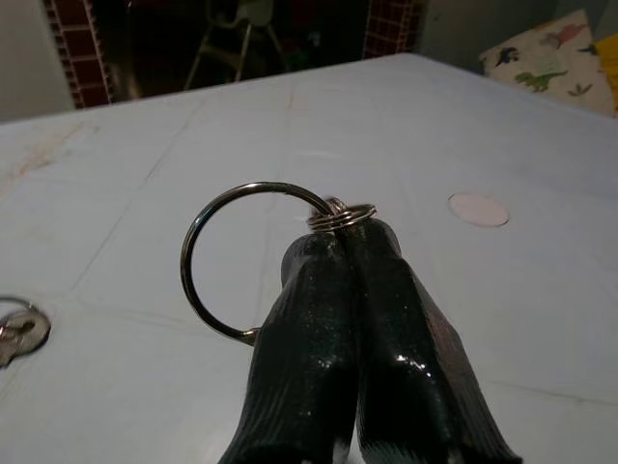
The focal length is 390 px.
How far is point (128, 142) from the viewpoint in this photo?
38.1cm

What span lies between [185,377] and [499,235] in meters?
0.239

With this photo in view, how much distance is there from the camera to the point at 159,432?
163 millimetres

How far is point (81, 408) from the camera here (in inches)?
6.69

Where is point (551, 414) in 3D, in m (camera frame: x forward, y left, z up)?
(0.182, -0.114, -0.089)

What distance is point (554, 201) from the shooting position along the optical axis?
343 mm

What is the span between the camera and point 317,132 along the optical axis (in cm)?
42.8

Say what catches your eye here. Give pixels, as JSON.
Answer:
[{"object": "metal key ring", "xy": [227, 255]}]

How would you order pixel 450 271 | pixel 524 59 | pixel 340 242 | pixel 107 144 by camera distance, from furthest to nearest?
1. pixel 524 59
2. pixel 107 144
3. pixel 450 271
4. pixel 340 242

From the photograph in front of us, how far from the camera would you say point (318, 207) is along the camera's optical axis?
10.9 cm

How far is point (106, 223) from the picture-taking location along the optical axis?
10.89 inches

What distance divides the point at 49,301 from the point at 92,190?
118 millimetres

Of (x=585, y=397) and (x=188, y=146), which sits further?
(x=188, y=146)

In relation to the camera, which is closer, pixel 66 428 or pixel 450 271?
pixel 66 428

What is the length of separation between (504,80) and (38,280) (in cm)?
106.5

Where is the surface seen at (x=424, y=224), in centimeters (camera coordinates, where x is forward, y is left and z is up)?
(30.0, -8.9, 0.0)

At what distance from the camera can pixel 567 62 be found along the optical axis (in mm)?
929
